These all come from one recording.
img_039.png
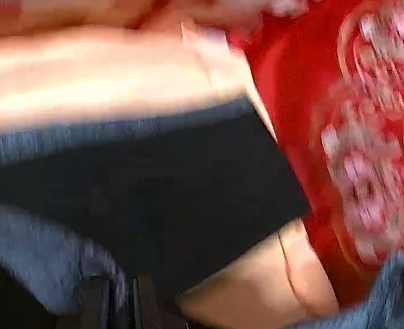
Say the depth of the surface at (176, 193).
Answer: About 26.8 cm.
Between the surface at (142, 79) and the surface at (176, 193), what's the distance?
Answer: About 9.7 cm.
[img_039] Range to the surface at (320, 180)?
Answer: About 31.9 cm.
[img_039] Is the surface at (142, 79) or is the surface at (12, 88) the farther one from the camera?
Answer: The surface at (142, 79).
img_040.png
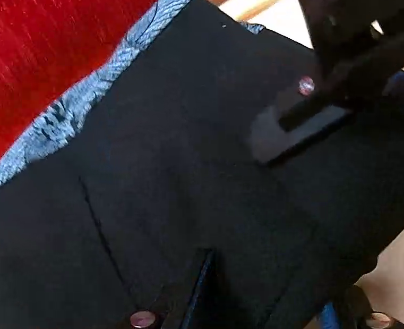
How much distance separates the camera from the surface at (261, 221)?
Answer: About 11.8 cm.
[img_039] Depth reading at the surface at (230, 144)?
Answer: About 31.2 cm.
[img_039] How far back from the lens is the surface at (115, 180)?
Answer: About 24.7 cm.
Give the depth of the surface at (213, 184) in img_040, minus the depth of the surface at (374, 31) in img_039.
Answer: -14.3 cm.
